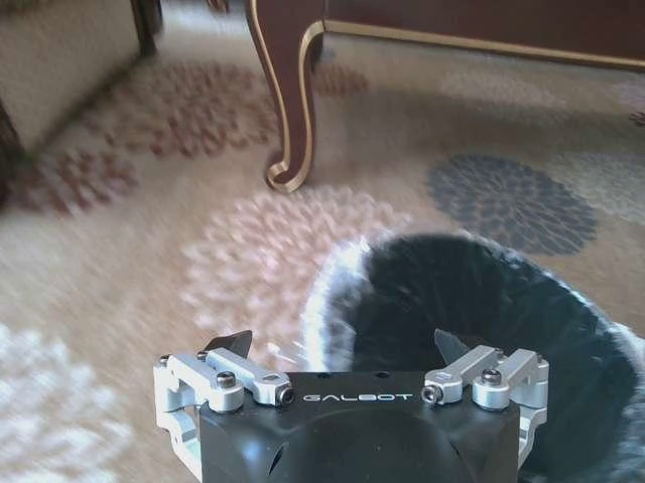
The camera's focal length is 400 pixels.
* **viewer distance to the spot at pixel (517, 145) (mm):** 1074
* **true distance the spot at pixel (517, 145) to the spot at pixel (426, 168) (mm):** 338
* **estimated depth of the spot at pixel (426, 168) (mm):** 925
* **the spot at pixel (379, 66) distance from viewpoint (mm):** 1437
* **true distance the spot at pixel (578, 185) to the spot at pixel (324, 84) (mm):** 778
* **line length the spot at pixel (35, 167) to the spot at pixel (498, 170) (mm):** 1004
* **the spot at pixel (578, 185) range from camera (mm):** 945
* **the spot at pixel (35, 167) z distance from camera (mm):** 765
